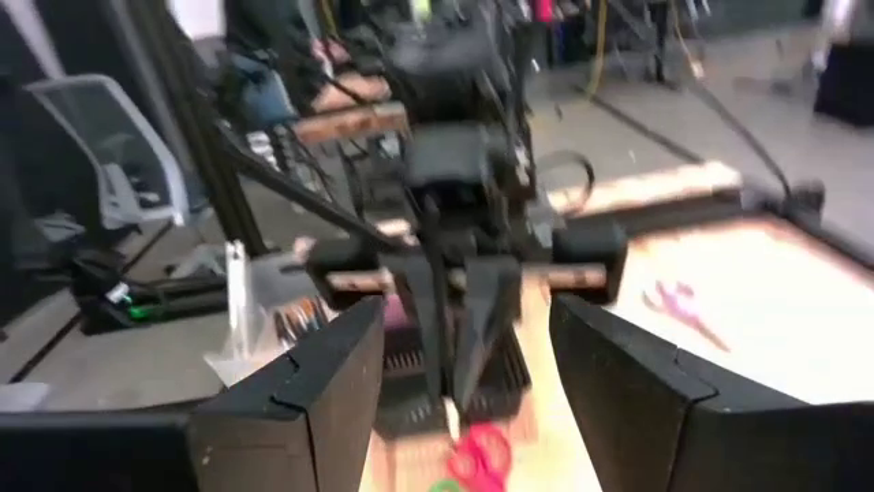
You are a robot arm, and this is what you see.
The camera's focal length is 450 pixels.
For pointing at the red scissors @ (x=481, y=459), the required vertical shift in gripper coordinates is down.
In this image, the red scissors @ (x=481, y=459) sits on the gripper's right.
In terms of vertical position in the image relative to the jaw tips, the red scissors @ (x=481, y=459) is further down.
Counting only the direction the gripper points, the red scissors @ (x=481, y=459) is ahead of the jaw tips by 19 centimetres.
